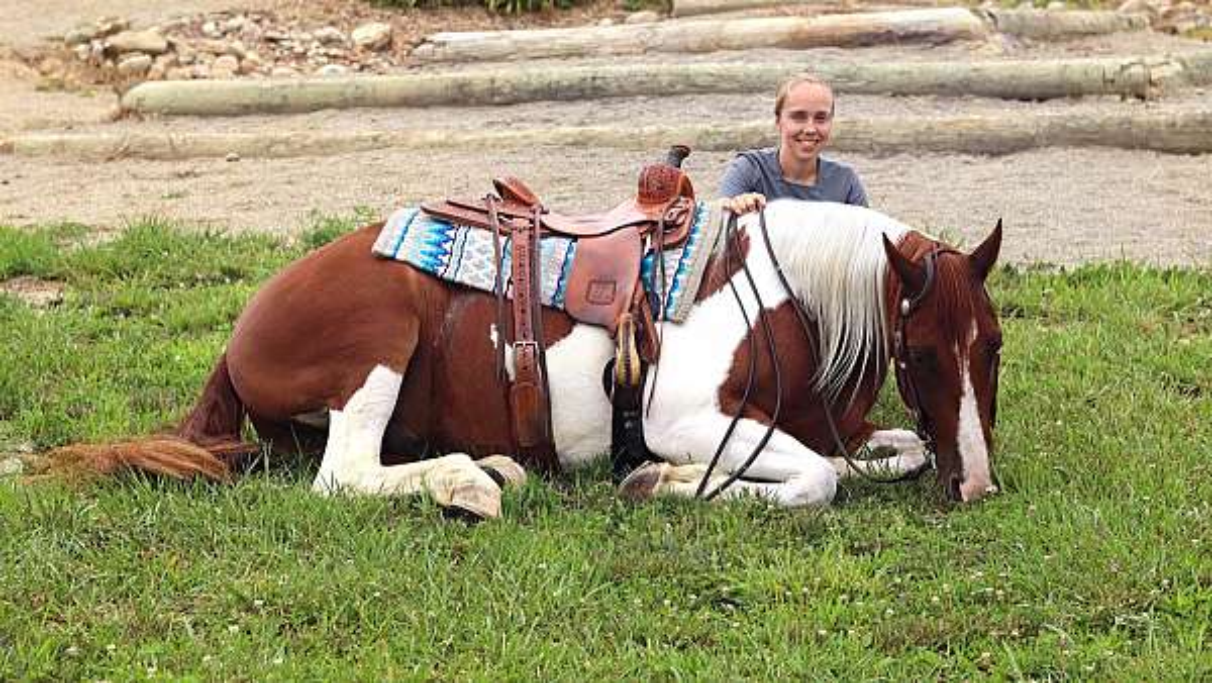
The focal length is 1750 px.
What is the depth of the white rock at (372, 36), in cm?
1451.6
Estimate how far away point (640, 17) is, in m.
15.336
